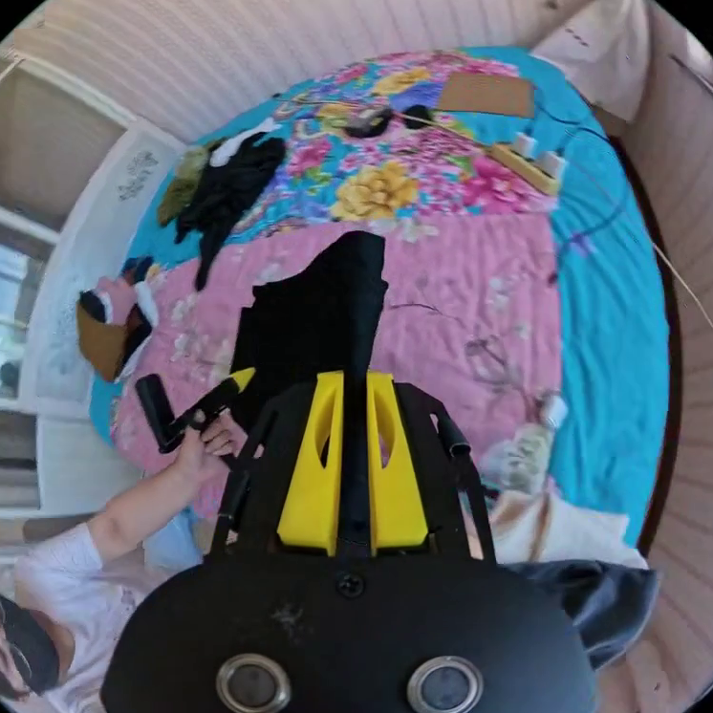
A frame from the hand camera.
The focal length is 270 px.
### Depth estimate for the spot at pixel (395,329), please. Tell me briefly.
It's roughly 54.0 cm from the lens.

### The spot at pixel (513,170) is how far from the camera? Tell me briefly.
The depth is 51.9 cm.

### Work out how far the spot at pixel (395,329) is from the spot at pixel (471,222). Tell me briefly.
Around 31.2 cm, point to point.

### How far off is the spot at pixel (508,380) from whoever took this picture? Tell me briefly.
That's 43.0 cm.

